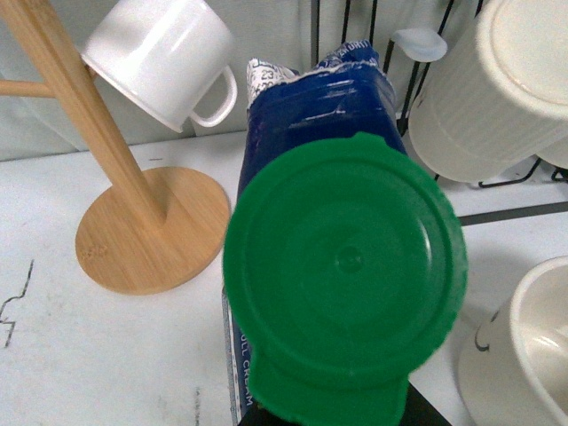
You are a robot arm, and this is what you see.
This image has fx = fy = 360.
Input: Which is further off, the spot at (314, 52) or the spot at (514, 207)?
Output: spot at (514, 207)
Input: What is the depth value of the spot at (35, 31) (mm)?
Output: 159
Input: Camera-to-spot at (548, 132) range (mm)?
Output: 168
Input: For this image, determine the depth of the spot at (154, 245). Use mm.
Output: 277
